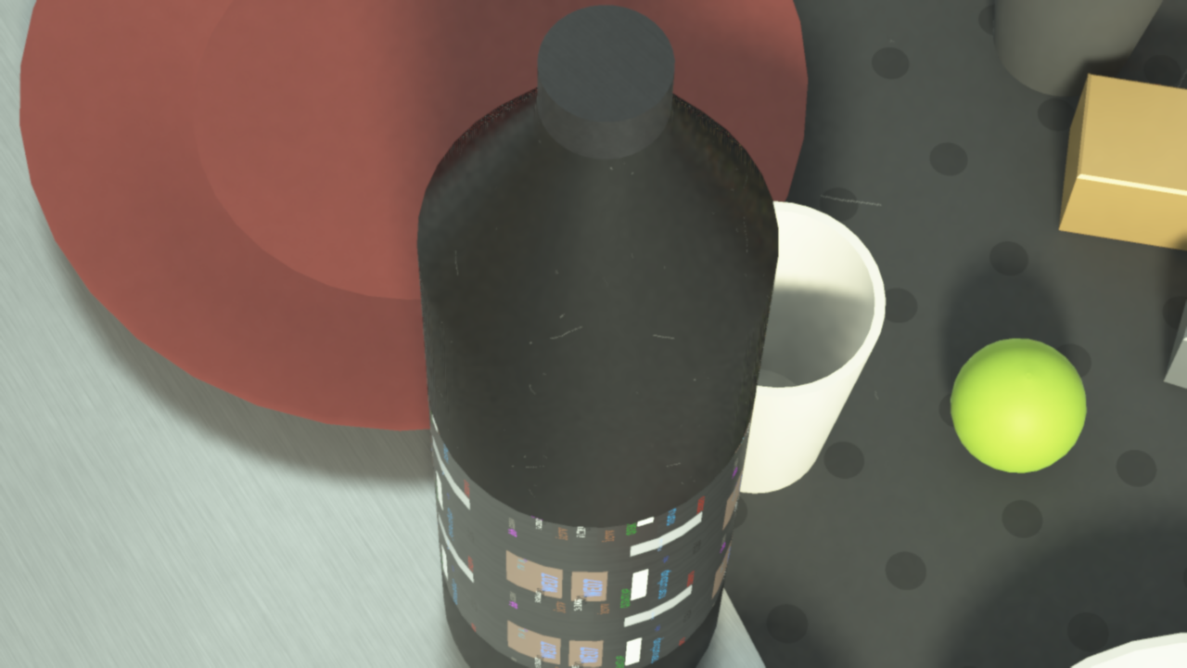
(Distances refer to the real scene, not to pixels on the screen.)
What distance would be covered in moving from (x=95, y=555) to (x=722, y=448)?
0.257m

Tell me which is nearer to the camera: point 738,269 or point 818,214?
point 738,269

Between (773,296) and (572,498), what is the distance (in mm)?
189

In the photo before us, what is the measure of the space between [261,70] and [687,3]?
149 mm

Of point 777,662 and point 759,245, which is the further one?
point 777,662

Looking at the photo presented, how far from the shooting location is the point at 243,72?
969mm

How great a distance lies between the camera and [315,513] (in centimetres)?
90.1

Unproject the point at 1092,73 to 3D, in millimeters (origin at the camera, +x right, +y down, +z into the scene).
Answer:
(170, -89, 961)

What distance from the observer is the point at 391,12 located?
0.981 metres

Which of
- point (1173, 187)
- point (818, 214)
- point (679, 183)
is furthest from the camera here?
point (1173, 187)

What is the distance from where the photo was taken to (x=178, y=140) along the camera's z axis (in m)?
0.954

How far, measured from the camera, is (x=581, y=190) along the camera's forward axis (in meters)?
0.630

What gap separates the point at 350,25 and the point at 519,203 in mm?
353

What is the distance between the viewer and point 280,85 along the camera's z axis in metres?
0.967

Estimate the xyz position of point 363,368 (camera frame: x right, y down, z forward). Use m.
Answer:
(-0.074, 0.011, 0.908)

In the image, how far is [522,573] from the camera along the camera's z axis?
772 mm

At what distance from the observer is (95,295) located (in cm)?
90.9
